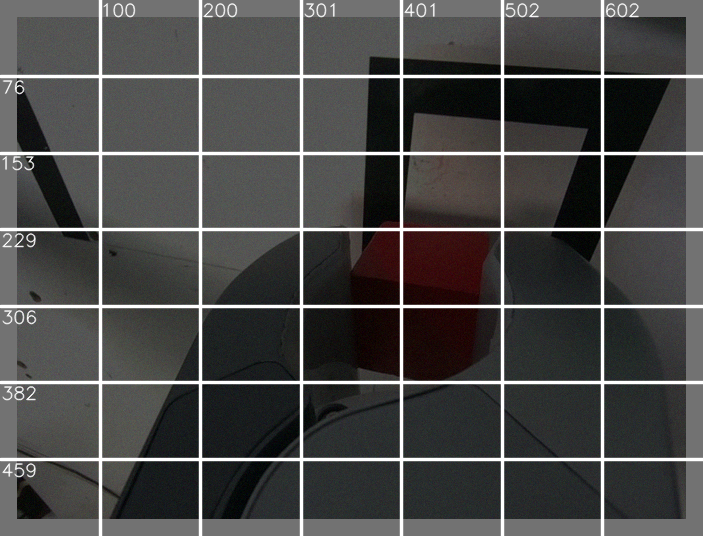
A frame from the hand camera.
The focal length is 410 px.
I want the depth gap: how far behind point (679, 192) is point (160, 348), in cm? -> Depth difference is 14.6cm.
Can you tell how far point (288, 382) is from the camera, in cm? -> That's 7.1cm.
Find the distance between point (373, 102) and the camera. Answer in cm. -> Depth: 15.6cm.
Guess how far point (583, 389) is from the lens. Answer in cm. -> Close to 6.0cm.
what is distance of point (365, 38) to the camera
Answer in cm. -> It's 14.4cm away.
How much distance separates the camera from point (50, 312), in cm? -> Roughly 30.4cm from the viewpoint.
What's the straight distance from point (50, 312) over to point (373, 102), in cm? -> Just about 29.3cm.
